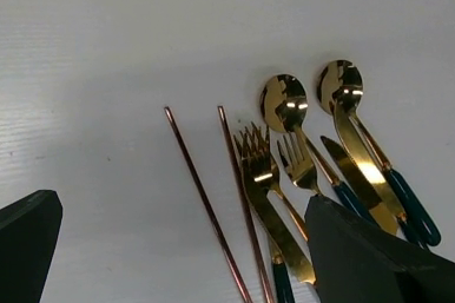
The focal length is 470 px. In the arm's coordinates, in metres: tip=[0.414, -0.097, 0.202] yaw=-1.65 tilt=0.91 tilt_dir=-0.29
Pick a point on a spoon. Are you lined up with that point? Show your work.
Spoon: at (341, 81)
Spot straight below the gripper: (121, 174)
Gap right in the picture ~ 0.162 m
Gap up in the picture ~ 0.070 m
Picture right, in the arm's axes = (cos(yaw), sin(yaw)) = (cos(-1.65), sin(-1.65)) = (-0.079, -0.997)
Picture up, in the arm's axes = (-sin(yaw), cos(yaw)) = (0.997, -0.079)
Move = gap right * picture right + gap up * picture up = 0.162 * (-0.079, -0.997) + 0.070 * (0.997, -0.079) = (0.057, -0.167) m
Target = tip + move = (0.414, -0.097) + (0.057, -0.167) = (0.471, -0.264) m
Length of the move = sqrt(0.057**2 + (-0.167)**2) = 0.176 m
Lined up (within 0.02 m)? 0.176 >= 0.02, so no
